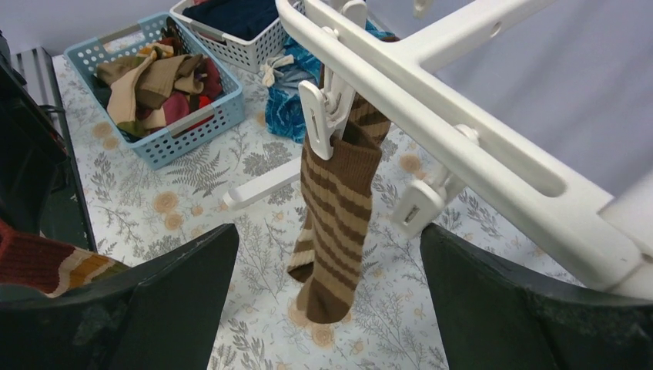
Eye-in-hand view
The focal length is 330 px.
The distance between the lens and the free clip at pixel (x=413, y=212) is 0.13 m.
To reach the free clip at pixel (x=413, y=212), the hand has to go right.
